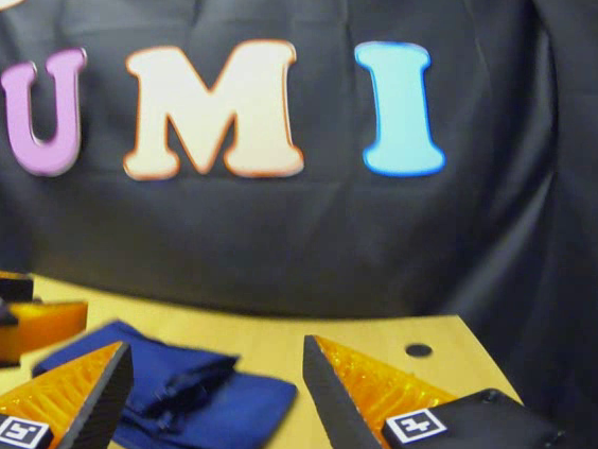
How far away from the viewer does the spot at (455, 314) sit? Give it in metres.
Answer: 0.692 metres
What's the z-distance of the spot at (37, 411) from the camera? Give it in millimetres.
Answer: 66 millimetres
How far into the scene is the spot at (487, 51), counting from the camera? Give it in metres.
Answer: 0.564 metres
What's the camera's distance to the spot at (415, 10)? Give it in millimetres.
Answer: 580 millimetres
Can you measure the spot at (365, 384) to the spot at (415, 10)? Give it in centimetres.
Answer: 79.1 centimetres
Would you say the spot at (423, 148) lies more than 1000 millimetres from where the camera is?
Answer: nope
